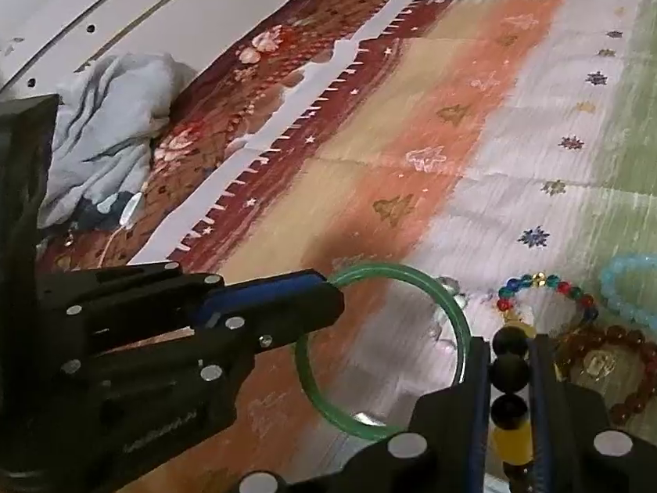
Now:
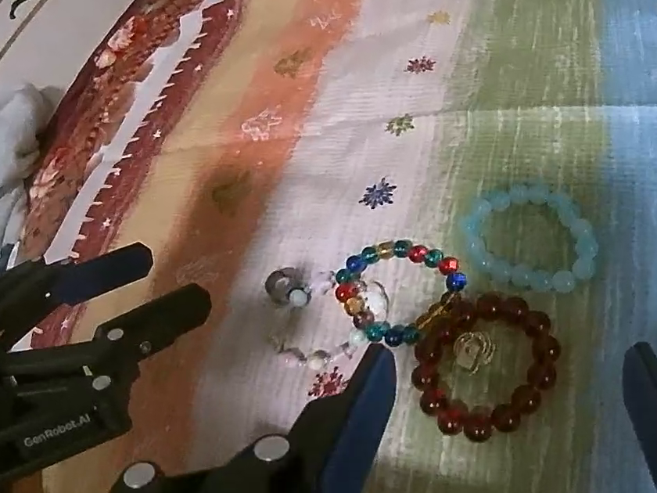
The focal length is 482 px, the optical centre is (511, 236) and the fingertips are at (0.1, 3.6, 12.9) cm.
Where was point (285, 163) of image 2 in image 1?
[447, 196]
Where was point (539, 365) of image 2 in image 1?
[648, 380]
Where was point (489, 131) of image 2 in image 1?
[625, 208]
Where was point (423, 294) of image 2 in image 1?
[565, 318]
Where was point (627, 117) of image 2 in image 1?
out of view
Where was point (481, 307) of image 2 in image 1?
[609, 334]
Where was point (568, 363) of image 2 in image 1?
out of view
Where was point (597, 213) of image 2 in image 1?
out of view
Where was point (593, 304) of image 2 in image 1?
out of view
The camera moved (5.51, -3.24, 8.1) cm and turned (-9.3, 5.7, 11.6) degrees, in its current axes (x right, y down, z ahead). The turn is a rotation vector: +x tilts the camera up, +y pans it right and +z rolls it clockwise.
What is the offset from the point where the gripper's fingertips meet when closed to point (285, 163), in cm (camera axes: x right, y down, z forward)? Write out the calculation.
In image 1: (447, 196)
Lens distortion: too large to triangulate
Depth by eye ≈ 31.4 cm
Right of the camera ≈ -16.2 cm
Down from the camera ≈ -5.2 cm
From the fingertips = (right, down, depth) - fingertips = (-16.2, -5.2, 31.4) - (0.1, 3.6, 12.9) = (-16.3, -8.8, 18.5) cm
If I closed now, would that point be between the fingertips? no
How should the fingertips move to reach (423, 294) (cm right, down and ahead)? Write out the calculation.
In image 1: (565, 318)
Lens distortion: small
Corrected for the turn = (565, 318) rotated by (9.3, -5.7, -11.6) degrees = (524, 232)
Parallax in x = 524 - 423 = 101 px
Pixels from centre = 524 - 511 = 13 px
Depth = (focal length * move right - pixels from centre * move ahead) / parallax = (482 * 5.51 - 13 * 8.1) / 101 = (2655.82 - 105.3) / 101 = 2550.52 / 101 = 25.3 cm
Right of the camera = (x - centre x) * depth / focal length = (423 - 511) * 25.3 / 482 = -4.6 cm
Down from the camera = (y - centre y) * depth / focal length = (294 - 236) * 25.3 / 482 = 3.0 cm
From the fingertips = (right, down, depth) - fingertips = (-4.6, 3.0, 25.3) - (0.1, 3.6, 12.9) = (-4.7, -0.6, 12.4) cm
If I closed now, would that point be between the fingertips? no
